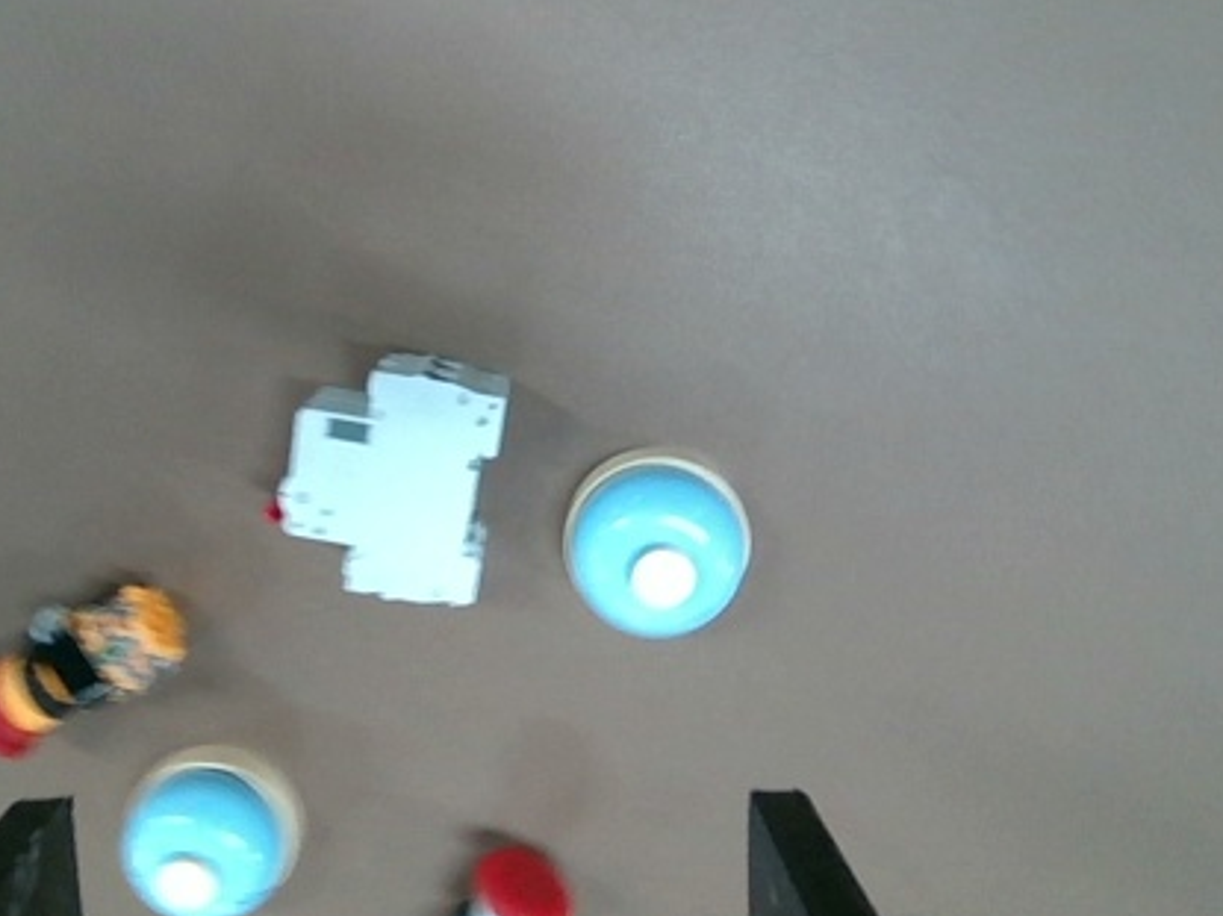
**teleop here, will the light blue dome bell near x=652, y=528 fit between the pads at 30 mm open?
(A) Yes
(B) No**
(B)

